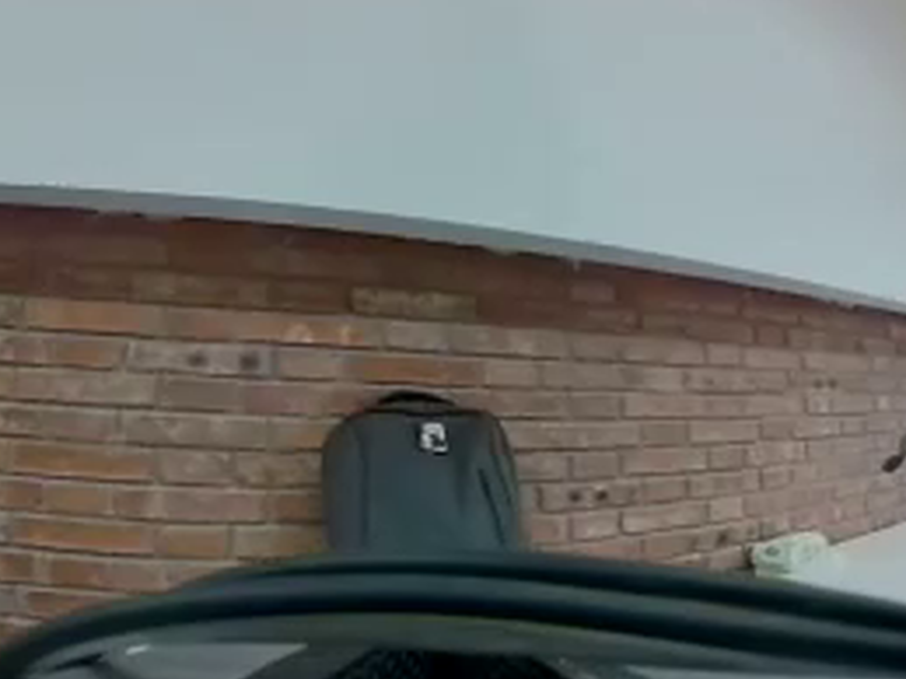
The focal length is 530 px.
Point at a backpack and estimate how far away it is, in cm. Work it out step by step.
Position in the image: (421, 488)
Opposite edges: (320, 474), (515, 474)
Apparent size = 515 - 320 = 195 px
Actual size ≈ 28.3 cm
Depth = focal length · actual size / apparent size = 530 · 28.3 / 195 = 76.9 cm
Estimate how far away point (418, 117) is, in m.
0.806
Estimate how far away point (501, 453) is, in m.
0.782
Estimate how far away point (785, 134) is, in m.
1.074
